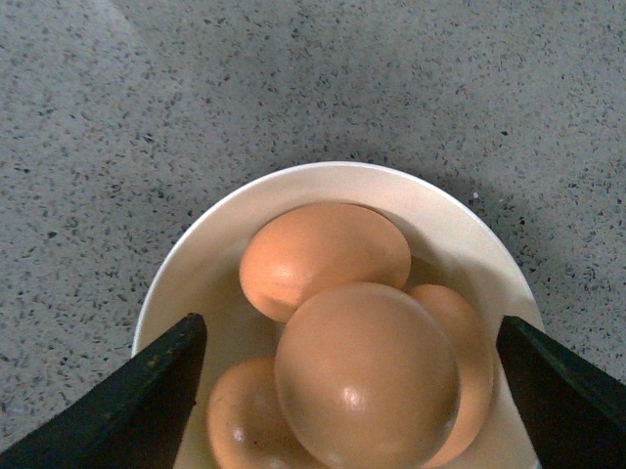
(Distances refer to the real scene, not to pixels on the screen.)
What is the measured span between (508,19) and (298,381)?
20.6 centimetres

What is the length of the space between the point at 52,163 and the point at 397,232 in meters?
0.14

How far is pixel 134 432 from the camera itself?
6.9 centimetres

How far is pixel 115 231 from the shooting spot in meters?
0.16

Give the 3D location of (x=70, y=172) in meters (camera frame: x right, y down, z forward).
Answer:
(-0.100, -0.028, 0.159)

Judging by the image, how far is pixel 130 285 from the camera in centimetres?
15.1

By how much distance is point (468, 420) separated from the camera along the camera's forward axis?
113 millimetres

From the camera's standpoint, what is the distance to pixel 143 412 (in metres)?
0.07

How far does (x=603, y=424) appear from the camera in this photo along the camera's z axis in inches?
2.66

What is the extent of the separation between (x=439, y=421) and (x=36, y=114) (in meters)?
0.19

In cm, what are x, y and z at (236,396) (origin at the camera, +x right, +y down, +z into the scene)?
(-2.2, 4.6, 11.3)

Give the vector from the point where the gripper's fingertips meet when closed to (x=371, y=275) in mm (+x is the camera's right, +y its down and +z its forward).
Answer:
(9, -12, 16)

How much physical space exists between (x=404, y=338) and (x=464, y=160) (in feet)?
0.38

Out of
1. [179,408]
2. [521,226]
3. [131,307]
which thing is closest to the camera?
[179,408]

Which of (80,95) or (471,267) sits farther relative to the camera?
(80,95)

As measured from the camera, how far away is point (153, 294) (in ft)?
0.35

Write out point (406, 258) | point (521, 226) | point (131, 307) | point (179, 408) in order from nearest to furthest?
1. point (179, 408)
2. point (406, 258)
3. point (131, 307)
4. point (521, 226)

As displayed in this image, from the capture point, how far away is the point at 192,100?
17.0 cm

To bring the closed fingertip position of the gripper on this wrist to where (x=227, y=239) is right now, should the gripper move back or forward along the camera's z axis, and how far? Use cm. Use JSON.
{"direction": "forward", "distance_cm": 2.0}

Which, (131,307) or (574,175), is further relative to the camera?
(574,175)

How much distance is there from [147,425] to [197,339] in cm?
2.4

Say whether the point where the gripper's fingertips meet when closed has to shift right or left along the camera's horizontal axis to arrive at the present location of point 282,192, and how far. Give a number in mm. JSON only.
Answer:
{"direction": "left", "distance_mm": 17}

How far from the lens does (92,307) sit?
0.15m

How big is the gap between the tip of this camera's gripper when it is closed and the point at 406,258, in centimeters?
3.7

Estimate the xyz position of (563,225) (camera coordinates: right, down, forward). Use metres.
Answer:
(0.112, -0.006, 0.172)

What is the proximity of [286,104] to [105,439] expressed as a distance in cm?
14.6

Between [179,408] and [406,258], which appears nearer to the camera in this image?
[179,408]
